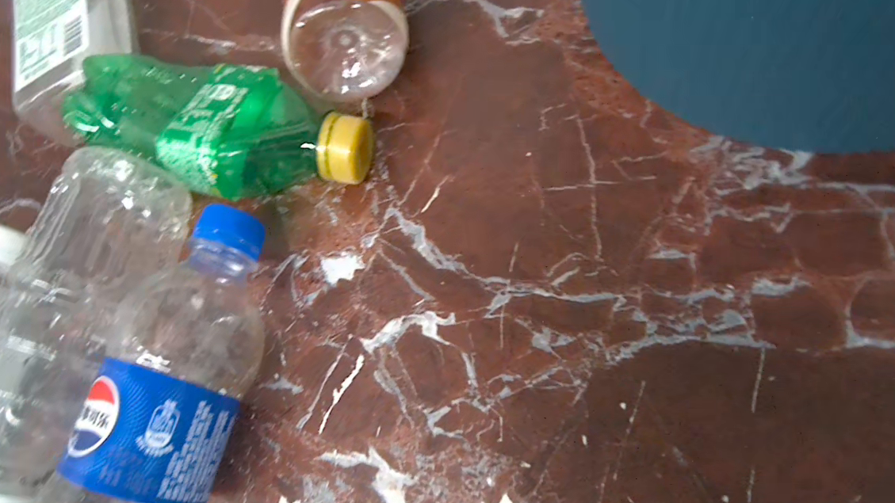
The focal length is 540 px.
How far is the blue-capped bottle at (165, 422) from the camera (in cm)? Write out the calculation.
Physical size ≈ 5.3 cm
Edges: (88, 395), (225, 444)
Apparent size = sqrt((225 - 88)^2 + (444 - 395)^2) = 145 px
Distance from the camera = focal length * physical size / apparent size = 540 * 5.3 / 145 = 19.7 cm
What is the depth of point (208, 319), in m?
0.210
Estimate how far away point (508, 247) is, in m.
0.233
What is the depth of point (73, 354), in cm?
22.2
